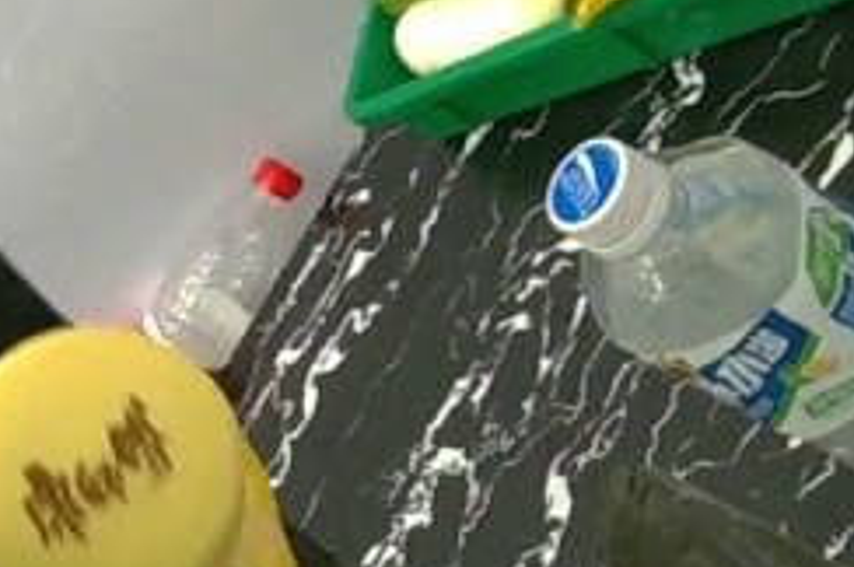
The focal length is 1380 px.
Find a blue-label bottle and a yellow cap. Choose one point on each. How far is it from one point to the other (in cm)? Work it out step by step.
Blue-label bottle: at (799, 309), depth: about 38.6 cm
Yellow cap: at (99, 481), depth: about 13.1 cm
Difference in the image plane: about 17.5 cm
Depth difference = 38.6 - 13.1 = 25.5 cm
Straight-line distance = sqrt(difference in the image plane^2 + depth difference^2) = sqrt(17.5^2 + 25.5^2) = 30.9 cm
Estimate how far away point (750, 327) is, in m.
0.390
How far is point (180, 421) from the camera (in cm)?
13.3
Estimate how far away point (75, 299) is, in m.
0.916
